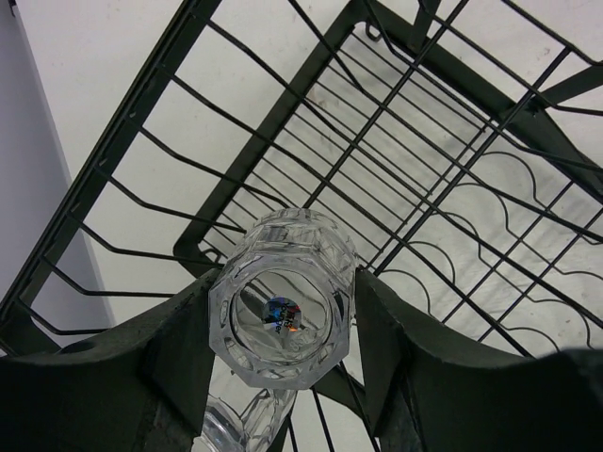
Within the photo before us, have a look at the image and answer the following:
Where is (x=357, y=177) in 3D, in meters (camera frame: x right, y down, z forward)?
(0.048, -0.050, 0.355)

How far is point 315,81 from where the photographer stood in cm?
33.9

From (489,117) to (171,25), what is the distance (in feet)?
0.93

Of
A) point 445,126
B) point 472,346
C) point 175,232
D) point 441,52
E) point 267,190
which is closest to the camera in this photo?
point 472,346

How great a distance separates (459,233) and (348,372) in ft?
0.58

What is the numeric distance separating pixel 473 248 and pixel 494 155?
0.09m

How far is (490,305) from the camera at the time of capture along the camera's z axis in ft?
1.15

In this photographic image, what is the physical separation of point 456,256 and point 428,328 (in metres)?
0.28

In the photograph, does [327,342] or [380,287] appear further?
[327,342]

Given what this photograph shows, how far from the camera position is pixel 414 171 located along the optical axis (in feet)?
1.13

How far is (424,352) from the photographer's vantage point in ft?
0.24

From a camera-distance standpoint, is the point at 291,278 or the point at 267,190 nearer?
the point at 291,278

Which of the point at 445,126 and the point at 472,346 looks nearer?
the point at 472,346

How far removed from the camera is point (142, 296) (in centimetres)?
41.9

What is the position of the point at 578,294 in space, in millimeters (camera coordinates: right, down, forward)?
(253, 61, 338)

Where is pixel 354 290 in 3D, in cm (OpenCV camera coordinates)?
(1.9, 2.5, 14.7)

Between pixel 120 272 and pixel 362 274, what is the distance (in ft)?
1.24

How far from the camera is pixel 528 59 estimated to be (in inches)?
12.95

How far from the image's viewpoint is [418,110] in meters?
0.34

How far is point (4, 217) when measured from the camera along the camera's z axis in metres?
0.38

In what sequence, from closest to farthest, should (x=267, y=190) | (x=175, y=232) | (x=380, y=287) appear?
(x=380, y=287), (x=267, y=190), (x=175, y=232)

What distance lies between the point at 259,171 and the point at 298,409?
0.875ft

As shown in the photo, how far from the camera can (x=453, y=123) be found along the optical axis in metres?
0.33
